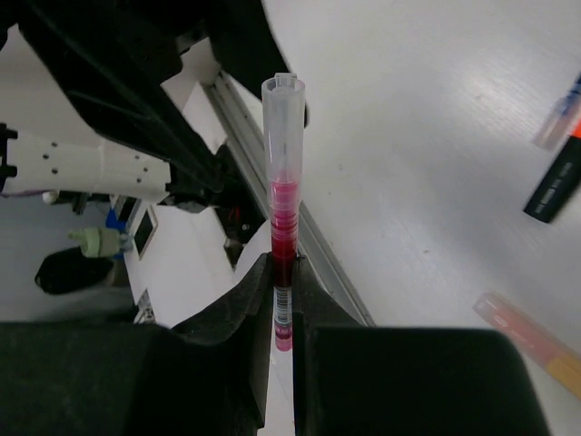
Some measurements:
Of the surface at <212, 273> and the surface at <165, 358>, the more remote from the camera is the surface at <212, 273>.
Measured in 3D, the distance from the surface at <212, 273> to the surface at <566, 382> is 0.575 m.
Comparing the surface at <538, 37> with the surface at <313, 50>, the object at greater depth is the surface at <313, 50>.
The camera sees the surface at <509, 54> at a depth of 0.341 m.
A string stretched from the surface at <539, 45> to the surface at <509, 54> would measure 0.024 m.
The surface at <566, 382> sits 0.286 m from the camera.
